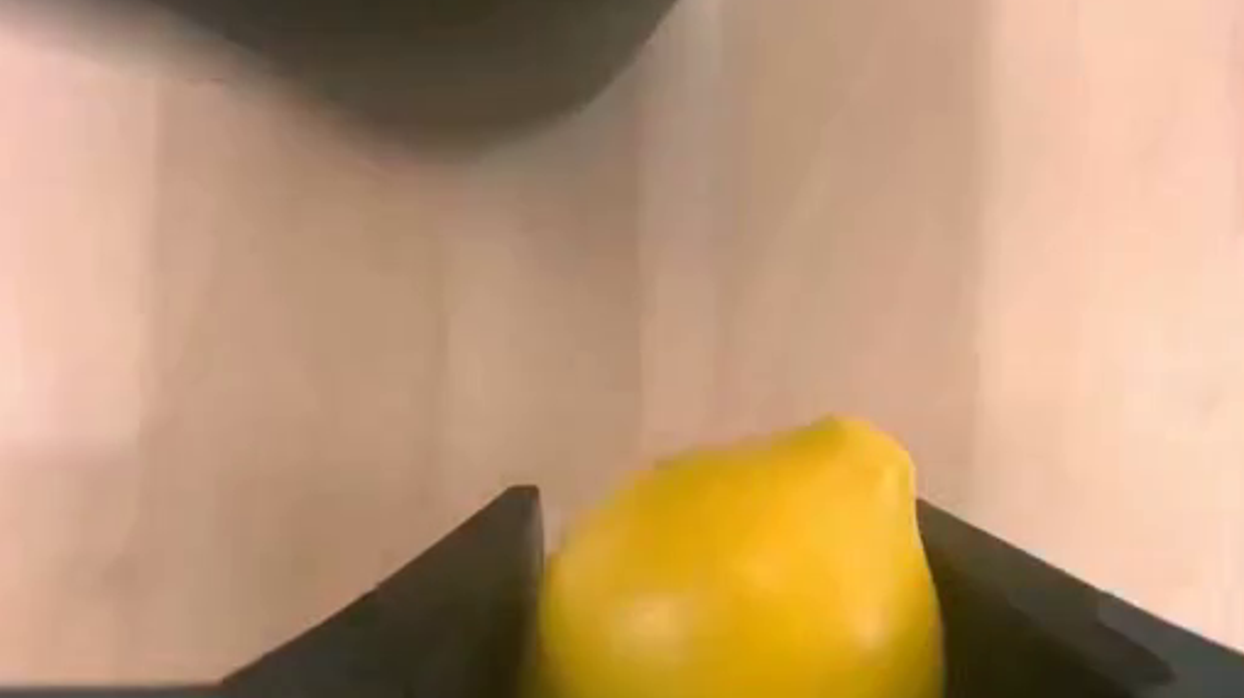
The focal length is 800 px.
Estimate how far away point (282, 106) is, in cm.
13.5
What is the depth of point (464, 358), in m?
0.137
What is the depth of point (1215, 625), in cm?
15.1
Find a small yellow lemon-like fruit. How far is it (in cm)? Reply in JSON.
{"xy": [730, 694], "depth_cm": 7.0}
